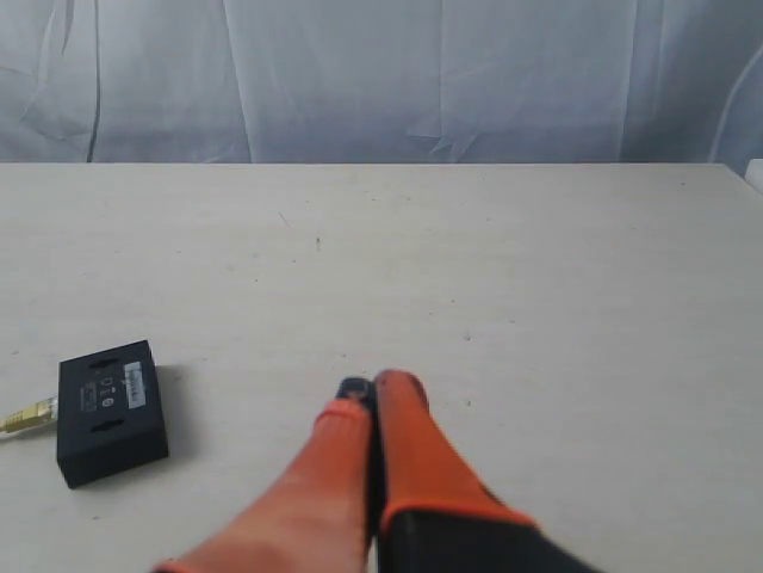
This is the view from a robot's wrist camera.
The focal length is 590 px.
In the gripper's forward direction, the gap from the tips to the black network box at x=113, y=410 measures 6.9 inches.
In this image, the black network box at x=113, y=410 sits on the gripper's left.
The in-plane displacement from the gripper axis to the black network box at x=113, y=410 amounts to 5.6 inches left and 4.6 inches down.
